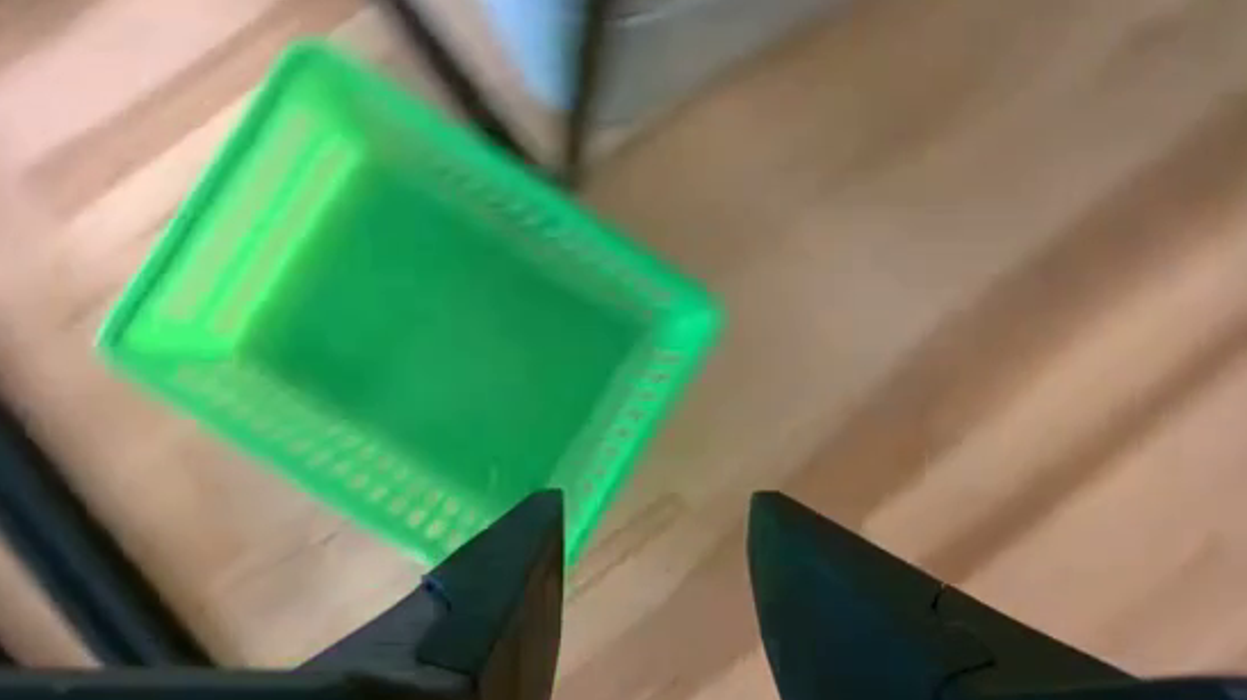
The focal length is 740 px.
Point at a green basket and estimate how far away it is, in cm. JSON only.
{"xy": [404, 356], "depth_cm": 27.0}
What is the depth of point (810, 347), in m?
0.279
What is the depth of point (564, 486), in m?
0.262
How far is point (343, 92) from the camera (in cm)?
22.9
